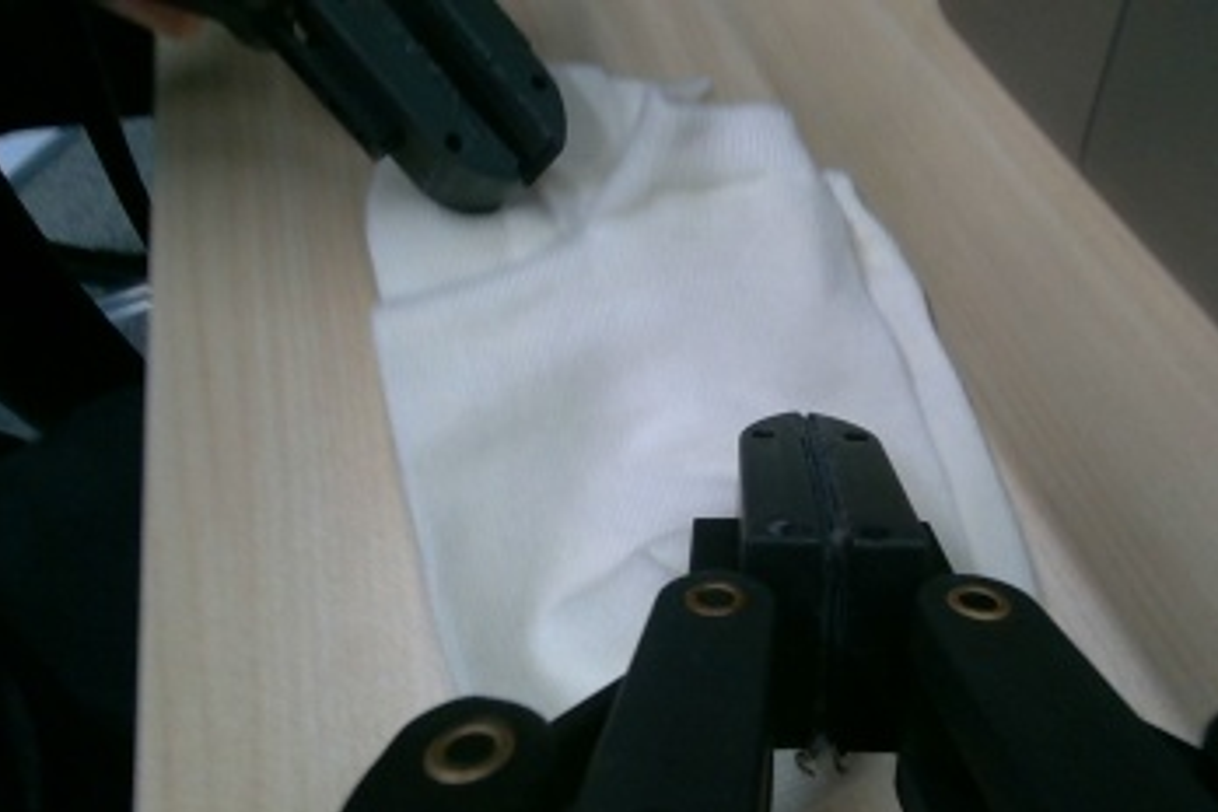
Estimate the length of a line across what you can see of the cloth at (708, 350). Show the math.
Real size ~ 9.8 cm
Endpoints: (396, 435), (920, 293)
Size in pixels = sqrt((920 - 396)**2 + (435 - 293)**2) = 543 px
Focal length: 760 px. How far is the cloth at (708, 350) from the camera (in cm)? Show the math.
Depth = focal length * real size / size in pixels = 760 * 9.8 / 543 = 13.7 cm
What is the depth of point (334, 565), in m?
0.14
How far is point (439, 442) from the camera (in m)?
0.13
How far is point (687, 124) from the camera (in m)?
0.15
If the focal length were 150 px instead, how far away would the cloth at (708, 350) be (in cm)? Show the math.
Depth = focal length * real size / size in pixels = 150 * 9.8 / 543 = 2.7 cm
